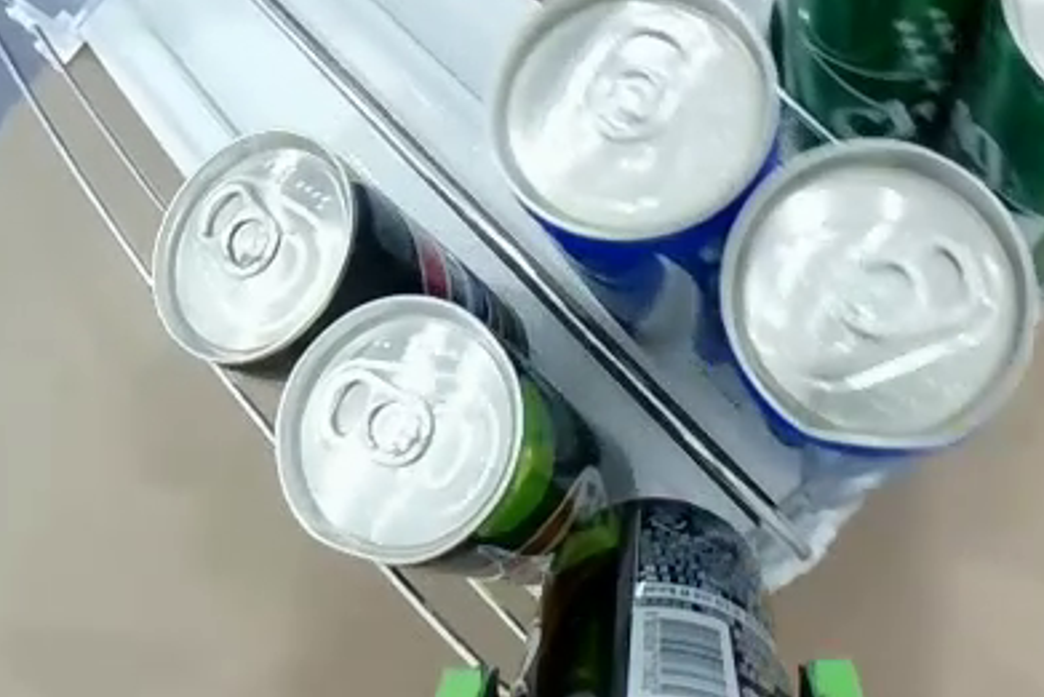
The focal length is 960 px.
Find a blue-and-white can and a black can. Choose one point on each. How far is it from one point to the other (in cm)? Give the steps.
Blue-and-white can: pixel (634, 121), depth ≈ 16.2 cm
Black can: pixel (279, 241), depth ≈ 18.9 cm
Gap in the image plane ≈ 7.6 cm
Depth gap = 18.9 - 16.2 = 2.7 cm
Straight-line distance = sqrt(gap in the image plane^2 + depth gap^2) = sqrt(7.6^2 + 2.7^2) = 8.1 cm
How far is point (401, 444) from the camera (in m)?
0.179
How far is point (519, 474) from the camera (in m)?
0.180
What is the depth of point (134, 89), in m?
0.337
